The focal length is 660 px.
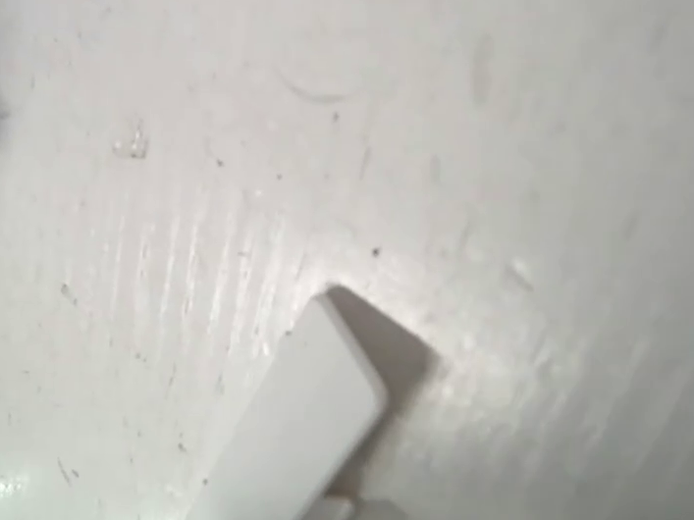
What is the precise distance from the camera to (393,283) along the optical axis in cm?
7.8

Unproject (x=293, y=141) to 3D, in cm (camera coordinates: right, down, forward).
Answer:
(-0.7, -1.3, 8.0)

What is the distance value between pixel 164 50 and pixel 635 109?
2.17 inches

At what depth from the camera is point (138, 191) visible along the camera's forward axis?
96mm

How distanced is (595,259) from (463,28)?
2.3 cm

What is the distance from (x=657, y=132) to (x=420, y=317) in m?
0.027

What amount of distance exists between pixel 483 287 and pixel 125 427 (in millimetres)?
69

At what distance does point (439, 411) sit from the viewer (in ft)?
0.261

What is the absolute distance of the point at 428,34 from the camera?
69mm

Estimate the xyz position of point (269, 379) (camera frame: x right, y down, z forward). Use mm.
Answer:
(-11, 15, 90)

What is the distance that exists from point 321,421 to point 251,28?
4.6 centimetres

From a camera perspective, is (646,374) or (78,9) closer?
(646,374)

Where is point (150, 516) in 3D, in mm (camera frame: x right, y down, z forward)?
(-35, 43, 114)

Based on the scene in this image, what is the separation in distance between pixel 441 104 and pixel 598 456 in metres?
0.035

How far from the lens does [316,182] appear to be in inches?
3.15

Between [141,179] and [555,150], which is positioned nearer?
[555,150]

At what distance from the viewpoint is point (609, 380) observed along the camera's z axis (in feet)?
0.229

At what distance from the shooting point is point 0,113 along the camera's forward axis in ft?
0.364

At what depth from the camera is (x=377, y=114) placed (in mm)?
74

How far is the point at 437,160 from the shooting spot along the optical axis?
72 mm

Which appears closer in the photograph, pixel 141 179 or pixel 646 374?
pixel 646 374
